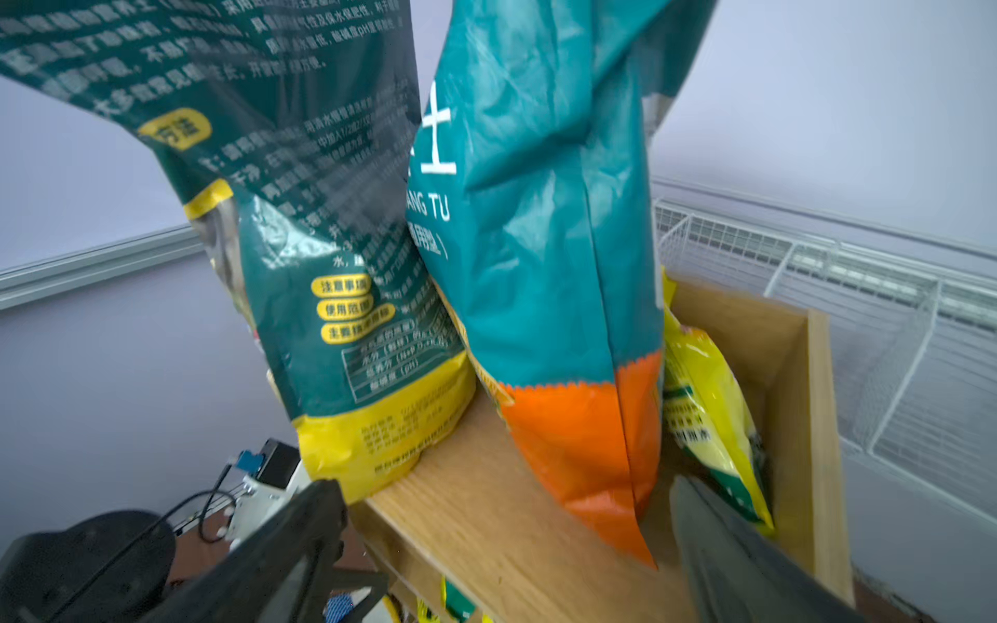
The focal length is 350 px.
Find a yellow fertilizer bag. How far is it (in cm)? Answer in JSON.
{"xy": [708, 416], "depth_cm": 20.3}
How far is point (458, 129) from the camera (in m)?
0.109
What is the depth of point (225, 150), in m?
0.116
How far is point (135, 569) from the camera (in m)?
0.185
